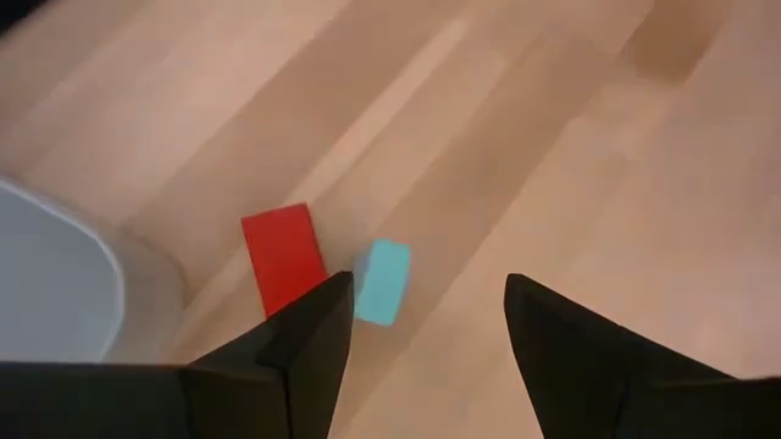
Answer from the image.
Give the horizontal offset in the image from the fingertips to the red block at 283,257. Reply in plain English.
The lateral shift required before the jaws line up with the red block at 283,257 is 62 mm to the left.
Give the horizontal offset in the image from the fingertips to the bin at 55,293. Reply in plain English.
The lateral shift required before the jaws line up with the bin at 55,293 is 161 mm to the left.
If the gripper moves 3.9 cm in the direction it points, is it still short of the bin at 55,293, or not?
yes
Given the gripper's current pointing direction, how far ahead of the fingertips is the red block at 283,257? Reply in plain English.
To be level with the red block at 283,257, the gripper must still advance 69 mm.
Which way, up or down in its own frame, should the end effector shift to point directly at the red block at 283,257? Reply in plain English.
To aim directly at the red block at 283,257, the end effector must shift, in its own frame, down.
